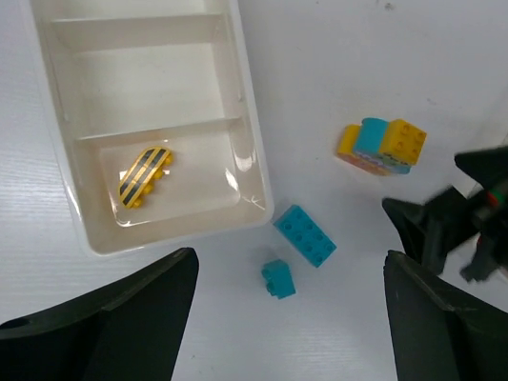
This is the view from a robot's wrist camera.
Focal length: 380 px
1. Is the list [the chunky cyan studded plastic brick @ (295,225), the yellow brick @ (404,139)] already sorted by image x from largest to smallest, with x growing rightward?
no
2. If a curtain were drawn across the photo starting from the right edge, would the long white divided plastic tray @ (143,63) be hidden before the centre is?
no
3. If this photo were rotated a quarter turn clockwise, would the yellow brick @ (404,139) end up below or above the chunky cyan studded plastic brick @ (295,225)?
below
